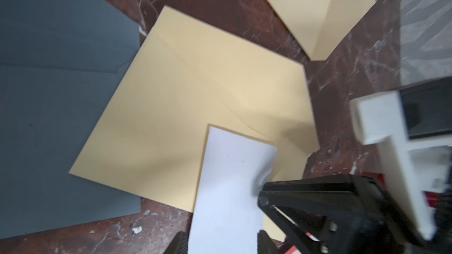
### If the yellow envelope at column 201, row 79 were nudged slightly to the right in the image, would the gap between it and the grey paper envelope at column 45, row 106 in the photo shrink?
No

### Which of the yellow envelope at column 201, row 79 or the grey paper envelope at column 45, row 106 could the wrist camera touch with a longer straight move?
The yellow envelope

### Seen from the camera, in which direction would pushing the yellow envelope at column 201, row 79 sideways never bring it nearer to the grey paper envelope at column 45, row 106: right or left?
Right

### Would the yellow envelope at column 201, row 79 need a longer hook than the grey paper envelope at column 45, row 106 to pull it in to the camera?
Yes

